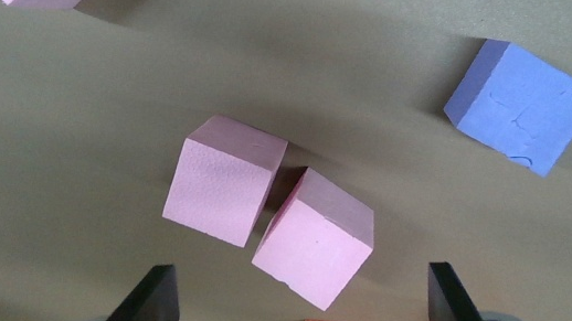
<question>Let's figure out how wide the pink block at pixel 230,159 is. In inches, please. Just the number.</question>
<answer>2.3</answer>
